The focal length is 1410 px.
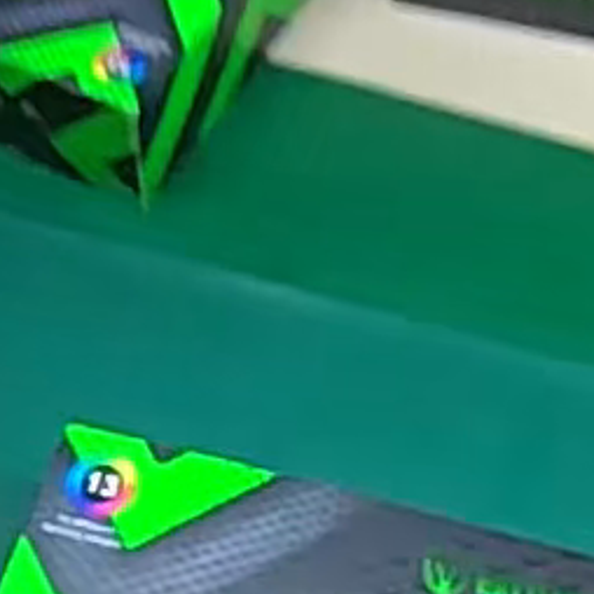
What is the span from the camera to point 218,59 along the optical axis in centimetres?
51.3

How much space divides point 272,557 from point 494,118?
0.822ft

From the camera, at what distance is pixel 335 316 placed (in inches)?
18.03

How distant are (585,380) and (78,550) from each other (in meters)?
0.18

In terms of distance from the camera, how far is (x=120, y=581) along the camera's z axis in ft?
1.16

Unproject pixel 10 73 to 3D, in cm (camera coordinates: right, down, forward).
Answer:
(-10.1, -7.9, 48.6)

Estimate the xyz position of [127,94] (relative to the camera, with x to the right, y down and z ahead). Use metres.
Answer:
(-0.058, -0.069, 0.472)

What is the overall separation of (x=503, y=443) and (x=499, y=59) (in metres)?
0.18

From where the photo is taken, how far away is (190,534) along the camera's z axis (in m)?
0.36

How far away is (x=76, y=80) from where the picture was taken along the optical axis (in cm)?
47.5

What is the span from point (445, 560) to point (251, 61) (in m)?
0.25

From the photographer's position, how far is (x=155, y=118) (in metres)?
0.49

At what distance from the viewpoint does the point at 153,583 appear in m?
0.35

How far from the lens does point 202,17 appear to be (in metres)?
0.49

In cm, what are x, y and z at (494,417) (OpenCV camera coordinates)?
(6.0, 3.7, 44.2)

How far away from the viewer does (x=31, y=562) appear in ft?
1.17
